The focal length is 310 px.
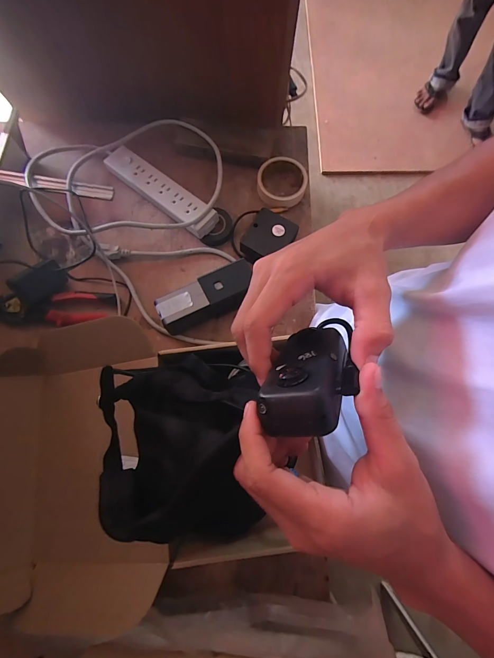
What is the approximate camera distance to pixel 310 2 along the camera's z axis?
71.01 inches

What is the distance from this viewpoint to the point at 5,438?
1.511 ft

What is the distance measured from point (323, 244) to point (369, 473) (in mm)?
151

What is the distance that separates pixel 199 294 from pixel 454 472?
1.211ft

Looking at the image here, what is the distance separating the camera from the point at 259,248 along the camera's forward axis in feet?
1.675

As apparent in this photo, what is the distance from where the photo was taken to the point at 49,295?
0.508 metres

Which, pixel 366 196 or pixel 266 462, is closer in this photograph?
pixel 266 462

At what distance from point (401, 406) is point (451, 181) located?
201 mm

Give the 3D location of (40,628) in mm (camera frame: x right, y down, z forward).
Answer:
(-233, 338, 351)

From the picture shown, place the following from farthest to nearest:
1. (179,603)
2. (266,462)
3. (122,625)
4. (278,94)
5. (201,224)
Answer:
1. (278,94)
2. (201,224)
3. (179,603)
4. (122,625)
5. (266,462)

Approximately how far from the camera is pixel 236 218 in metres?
0.566

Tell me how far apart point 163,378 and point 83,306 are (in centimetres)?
28.7

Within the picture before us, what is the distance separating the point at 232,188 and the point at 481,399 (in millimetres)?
527

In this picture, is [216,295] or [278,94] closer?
[216,295]

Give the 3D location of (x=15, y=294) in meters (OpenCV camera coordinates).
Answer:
(-0.364, -0.055, 0.490)

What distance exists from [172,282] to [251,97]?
1.481 feet

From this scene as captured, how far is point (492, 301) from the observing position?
7.76 inches

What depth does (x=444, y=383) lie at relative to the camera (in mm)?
227

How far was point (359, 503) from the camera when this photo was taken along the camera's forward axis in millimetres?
172

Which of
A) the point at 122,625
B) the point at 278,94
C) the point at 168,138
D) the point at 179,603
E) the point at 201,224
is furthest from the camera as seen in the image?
the point at 278,94

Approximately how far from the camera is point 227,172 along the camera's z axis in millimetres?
590

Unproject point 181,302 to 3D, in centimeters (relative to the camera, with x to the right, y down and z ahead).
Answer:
(-9.8, -4.0, 46.8)

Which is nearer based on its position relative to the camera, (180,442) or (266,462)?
(266,462)
